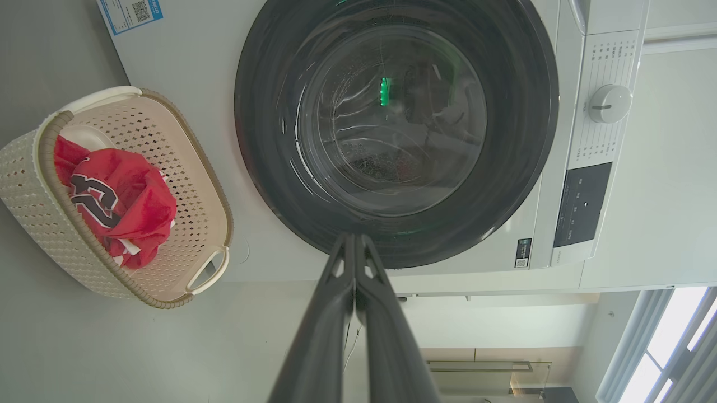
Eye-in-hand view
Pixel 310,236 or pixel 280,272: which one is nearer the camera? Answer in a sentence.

Pixel 310,236 is in front.

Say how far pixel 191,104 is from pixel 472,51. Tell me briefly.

~0.409 m

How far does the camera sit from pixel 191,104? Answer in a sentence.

It's about 0.419 m away.

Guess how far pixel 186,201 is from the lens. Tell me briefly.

0.446 m.

